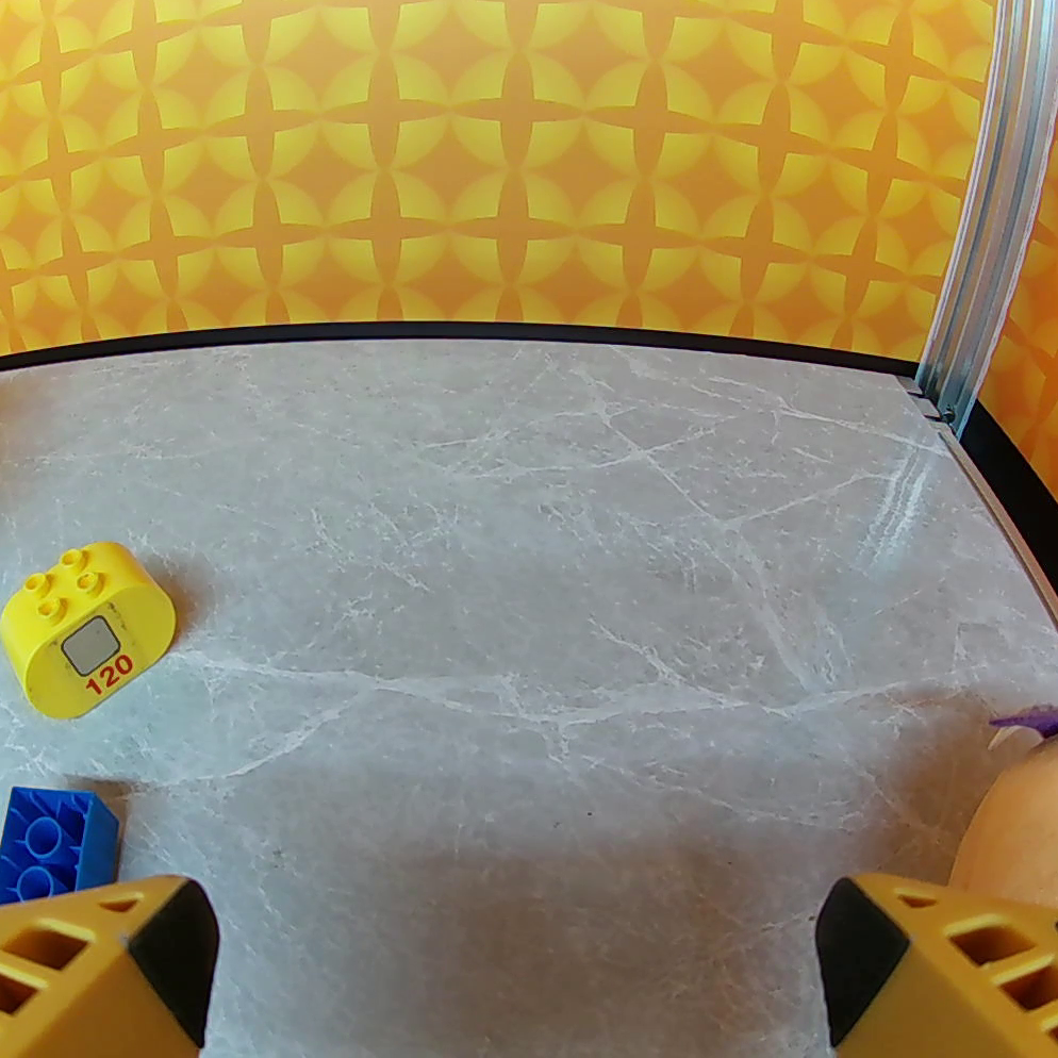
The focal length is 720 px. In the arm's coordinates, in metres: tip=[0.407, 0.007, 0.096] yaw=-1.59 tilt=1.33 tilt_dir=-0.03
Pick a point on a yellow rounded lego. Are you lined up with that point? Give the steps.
Yellow rounded lego: at (84, 624)
Where the gripper would land, going straight down: (491, 1022)
Gap right in the picture: about -0.133 m
Gap up in the picture: about 0.099 m
Picture right, in the arm's axes = (cos(yaw), sin(yaw)) = (cos(-1.59), sin(-1.59)) = (-0.019, -1.000)
Picture up, in the arm's axes = (-sin(yaw), cos(yaw)) = (1.000, -0.019)
Move = gap right * picture right + gap up * picture up = -0.133 * (-0.019, -1.000) + 0.099 * (1.000, -0.019) = (0.102, 0.131) m
New position = tip + move = (0.407, 0.007) + (0.102, 0.131) = (0.509, 0.138) m
Length of the move = sqrt(0.102^2 + 0.131^2) = 0.166 m
Lined up (within 0.02 m)? 0.166 >= 0.02, so no
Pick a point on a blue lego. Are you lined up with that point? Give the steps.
Blue lego: at (61, 837)
Where the gripper would land, going straight down: (491, 1022)
Gap right in the picture: about -0.120 m
Gap up in the picture: about 0.030 m
Picture right, in the arm's axes = (cos(yaw), sin(yaw)) = (cos(-1.59), sin(-1.59)) = (-0.019, -1.000)
Picture up, in the arm's axes = (-sin(yaw), cos(yaw)) = (1.000, -0.019)
Move = gap right * picture right + gap up * picture up = -0.120 * (-0.019, -1.000) + 0.030 * (1.000, -0.019) = (0.032, 0.119) m
New position = tip + move = (0.407, 0.007) + (0.032, 0.119) = (0.439, 0.126) m
Length of the move = sqrt(0.032^2 + 0.119^2) = 0.123 m
Lined up (within 0.02 m)? 0.123 >= 0.02, so no
